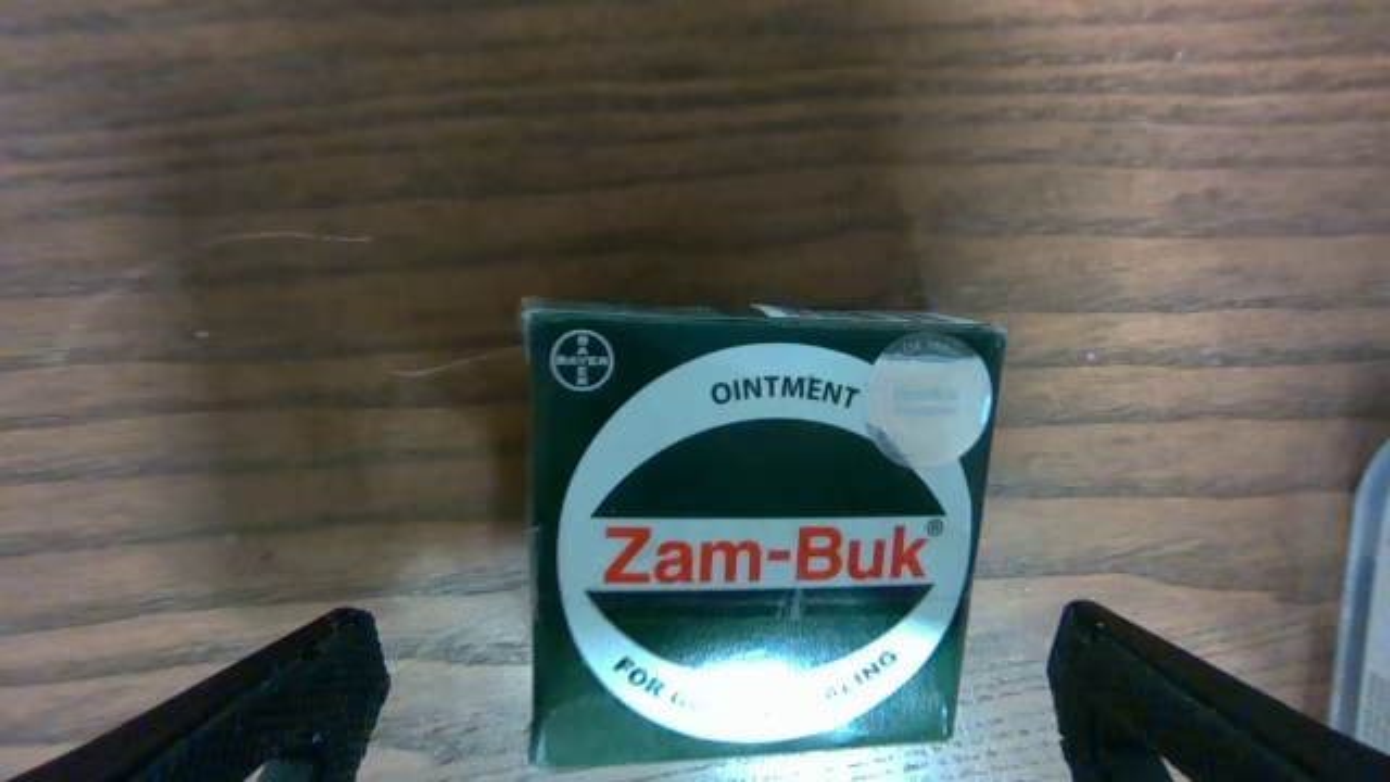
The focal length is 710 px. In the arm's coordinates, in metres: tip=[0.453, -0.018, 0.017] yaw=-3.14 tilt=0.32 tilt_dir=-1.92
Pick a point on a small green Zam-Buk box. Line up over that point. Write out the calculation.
Small green Zam-Buk box: pixel (761, 448)
Going straight down, the gripper lands at: (694, 642)
Gap right in the picture ~ 0.008 m
Gap up in the picture ~ 0.028 m
Picture right, in the arm's axes = (cos(yaw), sin(yaw)) = (cos(-3.14), sin(-3.14)) = (-1.000, -0.002)
Picture up, in the arm's axes = (-sin(yaw), cos(yaw)) = (0.002, -1.000)
Move = gap right * picture right + gap up * picture up = 0.008 * (-1.000, -0.002) + 0.028 * (0.002, -1.000) = (-0.008, -0.028) m
Target = tip + move = (0.453, -0.018) + (-0.008, -0.028) = (0.445, -0.046) m
Length of the move = sqrt((-0.008)**2 + (-0.028)**2) = 0.029 m
Lined up to begin with (within 0.02 m)? 0.029 >= 0.02, so no
